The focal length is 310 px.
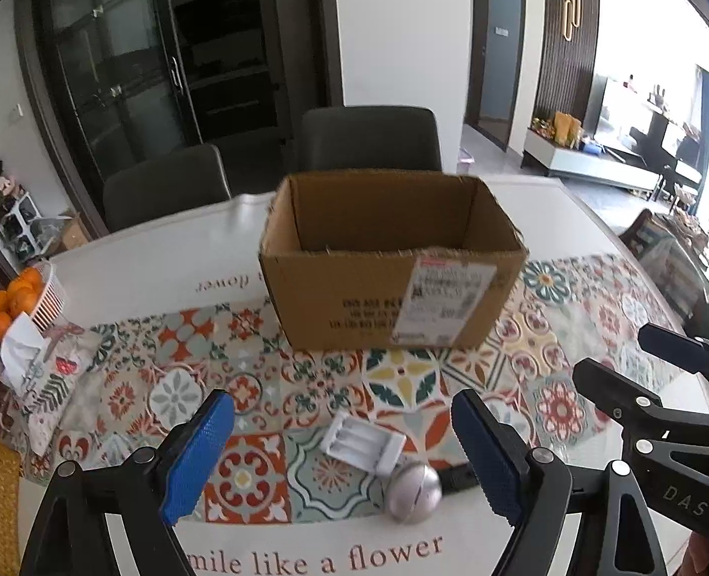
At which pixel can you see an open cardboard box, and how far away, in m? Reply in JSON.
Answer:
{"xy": [392, 266], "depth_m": 0.254}

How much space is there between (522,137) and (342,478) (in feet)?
9.896

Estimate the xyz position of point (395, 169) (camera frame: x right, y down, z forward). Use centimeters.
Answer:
(11.0, -32.0, 78.1)

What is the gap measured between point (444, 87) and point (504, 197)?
3.274 feet

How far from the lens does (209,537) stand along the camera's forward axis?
8.25 inches

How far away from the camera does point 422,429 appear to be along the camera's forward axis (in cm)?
29.4

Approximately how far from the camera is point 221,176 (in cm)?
62.8

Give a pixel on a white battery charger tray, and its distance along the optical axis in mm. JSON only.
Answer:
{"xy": [364, 444], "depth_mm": 280}

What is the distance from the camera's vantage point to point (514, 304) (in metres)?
0.404

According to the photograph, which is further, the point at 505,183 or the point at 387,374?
the point at 505,183

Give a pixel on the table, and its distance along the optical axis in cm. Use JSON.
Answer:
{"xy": [572, 211], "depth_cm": 58.5}

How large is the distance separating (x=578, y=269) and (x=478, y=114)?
3.589 metres

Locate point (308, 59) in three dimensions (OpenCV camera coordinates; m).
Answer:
(-0.207, -1.125, 1.194)

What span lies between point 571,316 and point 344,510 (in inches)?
16.14

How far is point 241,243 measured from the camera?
1.682 feet

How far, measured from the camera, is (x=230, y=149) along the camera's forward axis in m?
2.758

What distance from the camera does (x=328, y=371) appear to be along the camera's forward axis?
34.5cm

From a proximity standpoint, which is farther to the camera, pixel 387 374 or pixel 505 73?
pixel 505 73

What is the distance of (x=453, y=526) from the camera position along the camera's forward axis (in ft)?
0.723

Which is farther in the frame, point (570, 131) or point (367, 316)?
point (570, 131)

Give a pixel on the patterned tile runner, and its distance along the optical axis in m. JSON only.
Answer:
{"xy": [186, 351], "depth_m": 0.365}
